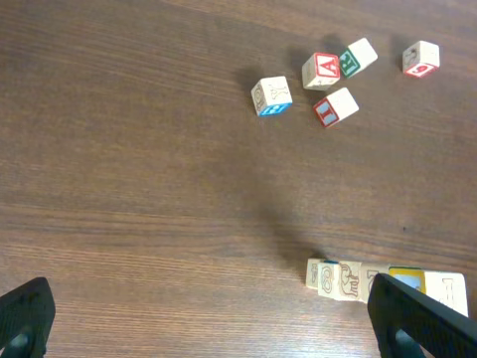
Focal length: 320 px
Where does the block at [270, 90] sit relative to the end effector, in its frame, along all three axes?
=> right: 2.4 inches, then up: 0.3 inches, then forward: 10.9 inches
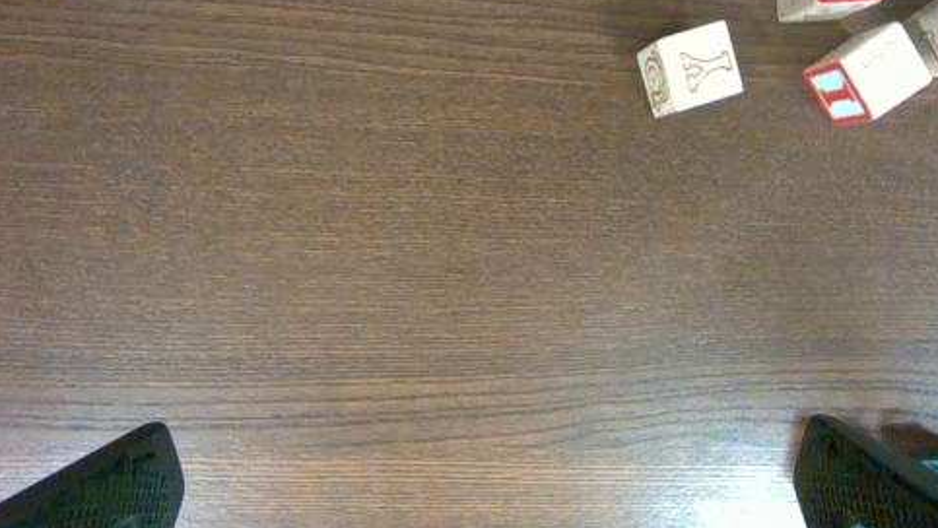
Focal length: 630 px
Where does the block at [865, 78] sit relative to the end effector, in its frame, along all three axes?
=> right: 6.1 inches, then up: 0.6 inches, then forward: 7.6 inches
